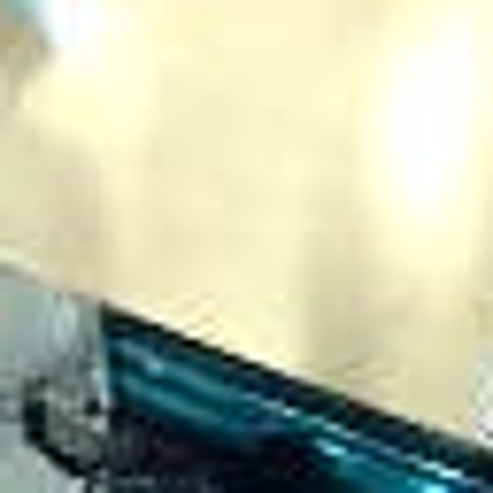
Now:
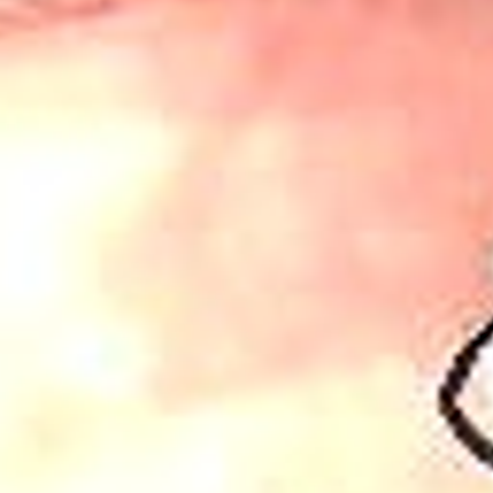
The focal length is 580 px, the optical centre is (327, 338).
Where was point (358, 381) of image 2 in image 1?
out of view
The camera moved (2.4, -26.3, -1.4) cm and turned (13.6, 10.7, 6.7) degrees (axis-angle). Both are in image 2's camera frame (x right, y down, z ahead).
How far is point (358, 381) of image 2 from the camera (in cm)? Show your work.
In image 1: out of view, so can't triangulate
Depth ≈ 14.8 cm
